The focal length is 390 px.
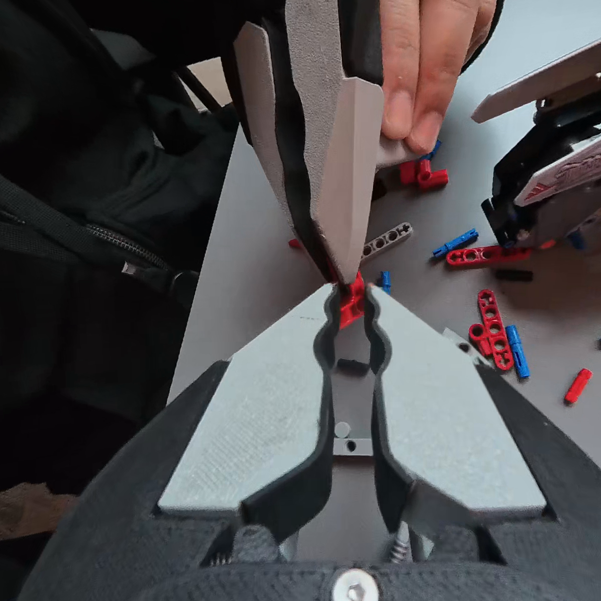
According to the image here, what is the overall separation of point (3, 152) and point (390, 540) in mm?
311

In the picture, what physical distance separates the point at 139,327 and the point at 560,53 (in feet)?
1.049

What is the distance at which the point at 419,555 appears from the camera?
13.5 centimetres

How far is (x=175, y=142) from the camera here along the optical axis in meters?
0.359

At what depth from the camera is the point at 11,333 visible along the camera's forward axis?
0.850ft

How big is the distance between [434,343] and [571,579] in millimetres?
58

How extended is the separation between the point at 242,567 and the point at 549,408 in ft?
0.504

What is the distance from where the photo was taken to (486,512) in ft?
0.188

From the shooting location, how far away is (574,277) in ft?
0.539

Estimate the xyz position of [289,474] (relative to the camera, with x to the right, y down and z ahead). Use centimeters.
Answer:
(-0.1, 3.1, 6.7)

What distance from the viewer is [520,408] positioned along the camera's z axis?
0.076 m

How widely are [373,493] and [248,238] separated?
0.557 feet

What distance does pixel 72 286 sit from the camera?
0.903 ft

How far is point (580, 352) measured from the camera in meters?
0.153

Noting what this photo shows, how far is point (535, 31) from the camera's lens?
0.708 feet

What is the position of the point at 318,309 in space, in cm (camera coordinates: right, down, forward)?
(0.7, 0.4, 11.7)

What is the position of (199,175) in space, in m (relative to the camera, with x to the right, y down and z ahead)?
(-0.073, -0.095, 0.327)
